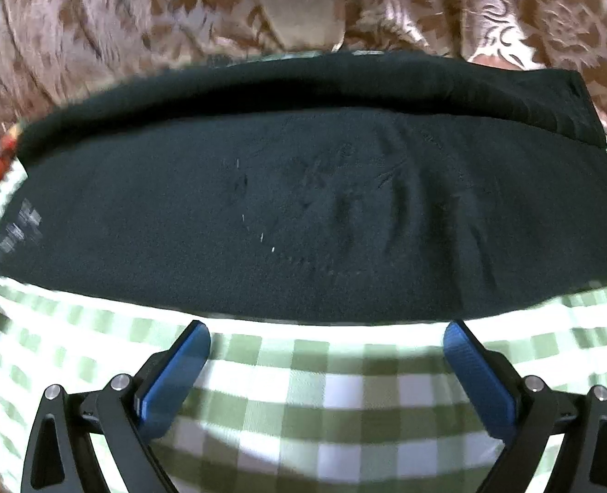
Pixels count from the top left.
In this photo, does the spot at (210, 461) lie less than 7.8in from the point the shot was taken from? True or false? True.
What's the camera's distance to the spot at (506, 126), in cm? 17.6cm from the camera.
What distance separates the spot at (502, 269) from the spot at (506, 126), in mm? 149mm or so.
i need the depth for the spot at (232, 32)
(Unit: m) Approximately 0.329m.
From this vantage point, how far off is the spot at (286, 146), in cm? The depth is 17.2cm.
